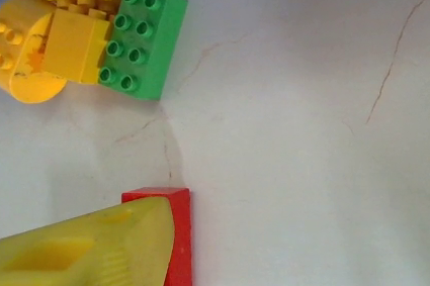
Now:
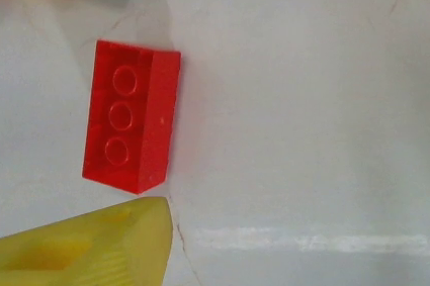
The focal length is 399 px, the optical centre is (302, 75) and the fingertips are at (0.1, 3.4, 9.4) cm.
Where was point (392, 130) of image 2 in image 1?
[370, 216]
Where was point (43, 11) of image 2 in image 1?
[85, 114]
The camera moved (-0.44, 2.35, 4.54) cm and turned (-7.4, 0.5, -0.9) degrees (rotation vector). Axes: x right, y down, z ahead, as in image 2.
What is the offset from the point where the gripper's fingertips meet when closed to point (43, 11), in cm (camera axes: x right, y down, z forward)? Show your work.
In image 1: (85, 114)
Lens distortion: small
With the camera's turn undone = (85, 114) rotated by (7.4, -0.5, 0.9) degrees = (81, 59)
Parallax in y = 59 - 11 = 48 px
Pixels from centre = 59 - 75 = -16 px
Depth = (focal length * move down - pixels from centre * move ahead) / parallax = (399 * 2.35 - (-16) * 4.54) / 48 = (937.65 - (-72.64)) / 48 = 1010.29 / 48 = 21.0 cm
Right of the camera ≈ -13.8 cm
Down from the camera ≈ -3.4 cm
From the fingertips = (right, down, depth) - fingertips = (-13.8, -3.4, 21.0) - (0.1, 3.4, 9.4) = (-13.9, -6.8, 11.6) cm
Would the fingertips close on that exact spot? no
